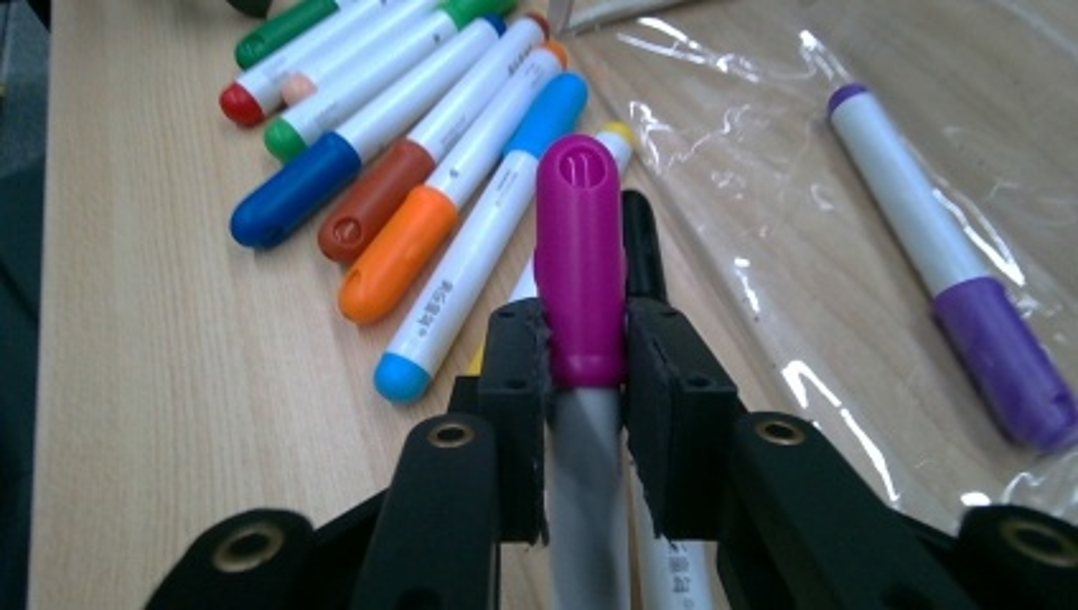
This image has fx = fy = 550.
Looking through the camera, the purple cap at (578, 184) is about 112 mm away.
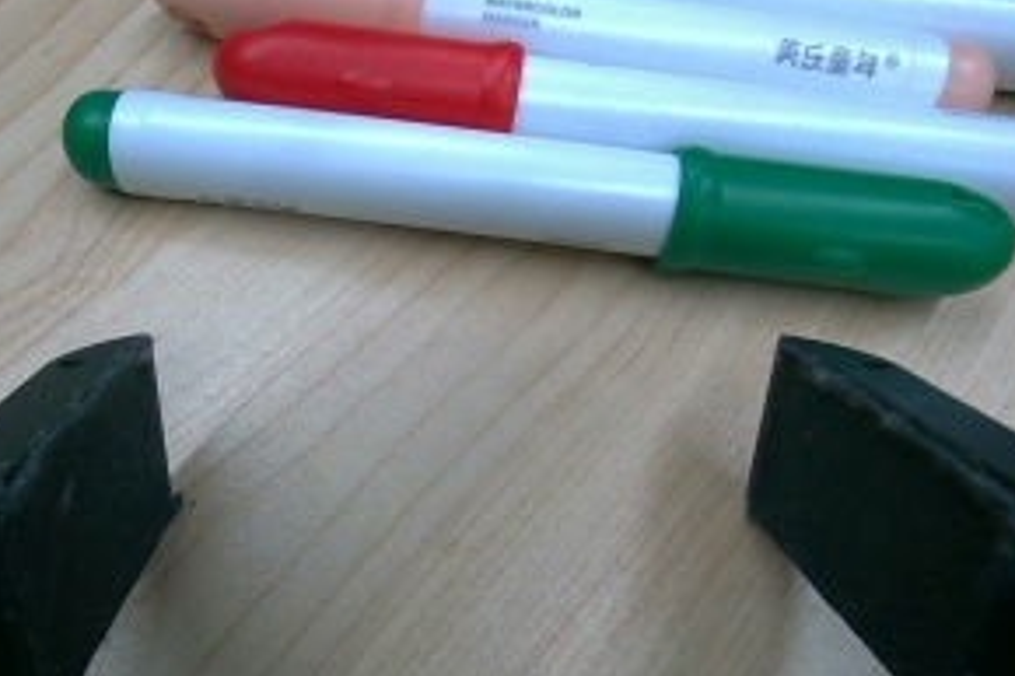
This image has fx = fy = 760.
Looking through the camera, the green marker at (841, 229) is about 102 mm away.
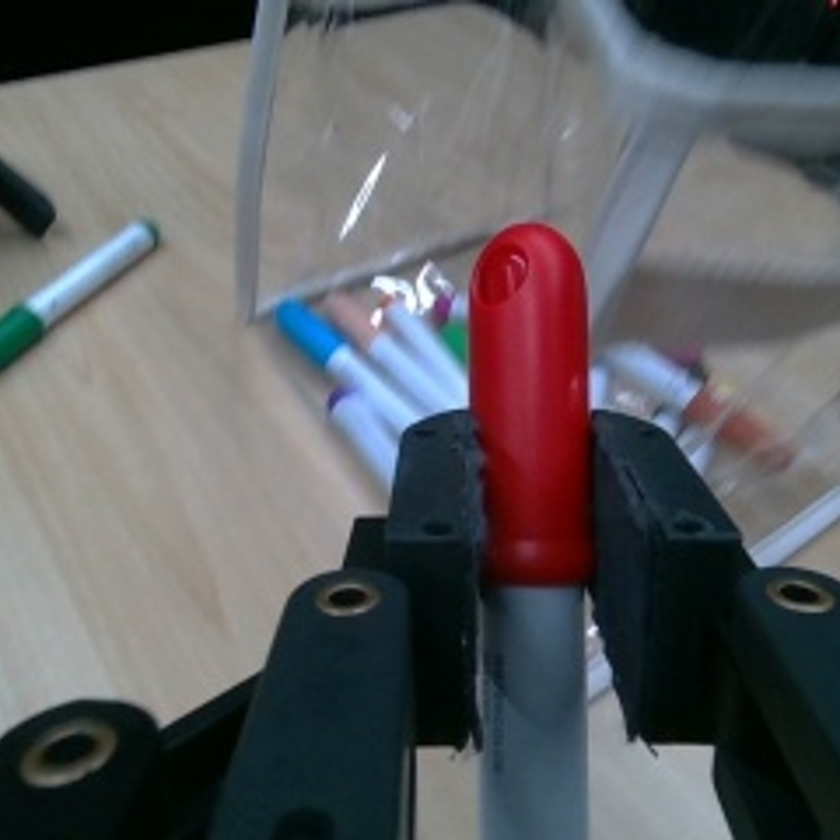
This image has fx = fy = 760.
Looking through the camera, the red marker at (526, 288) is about 102 mm away.
